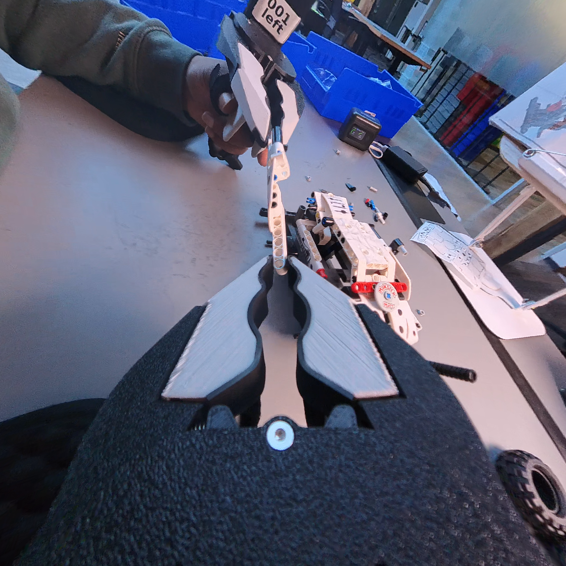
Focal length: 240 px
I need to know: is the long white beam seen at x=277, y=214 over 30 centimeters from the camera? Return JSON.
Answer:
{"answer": false}
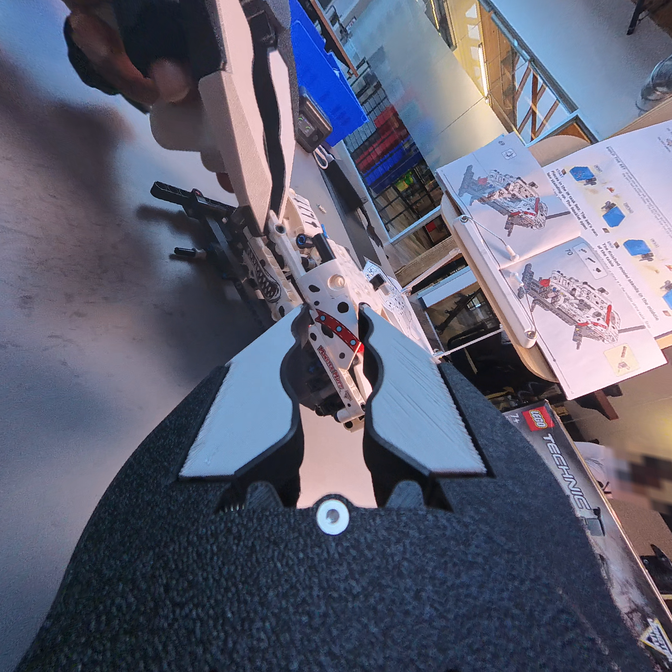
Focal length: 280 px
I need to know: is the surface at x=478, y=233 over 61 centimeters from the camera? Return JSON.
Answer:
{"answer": false}
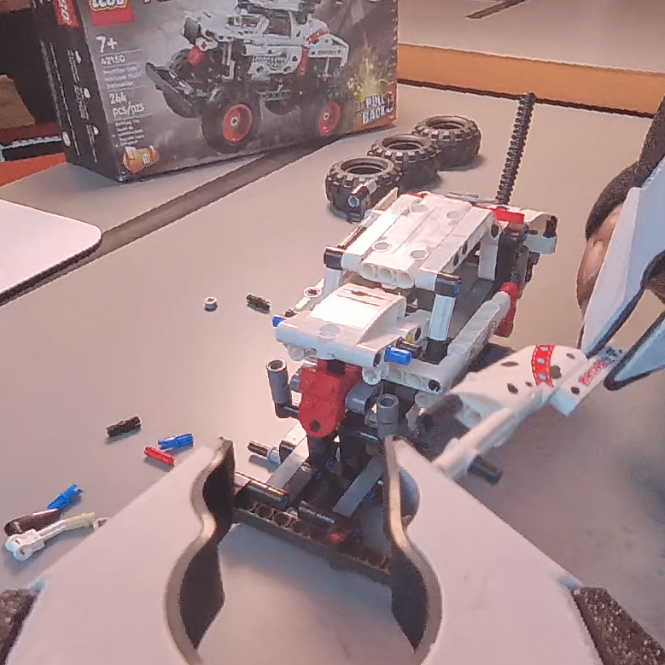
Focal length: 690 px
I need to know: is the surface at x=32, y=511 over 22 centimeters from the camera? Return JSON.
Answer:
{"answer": true}
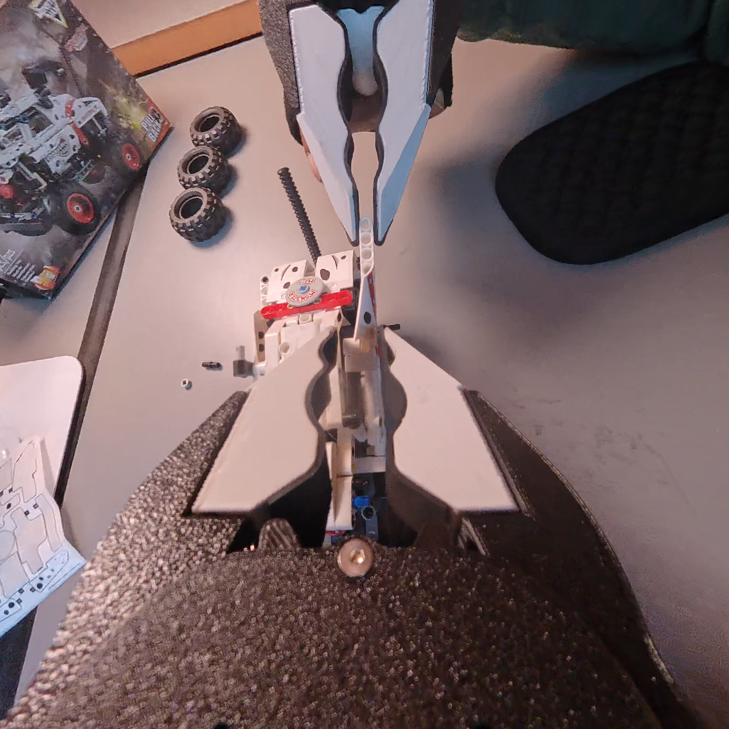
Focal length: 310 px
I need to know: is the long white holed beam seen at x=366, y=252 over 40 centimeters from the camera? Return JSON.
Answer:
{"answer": false}
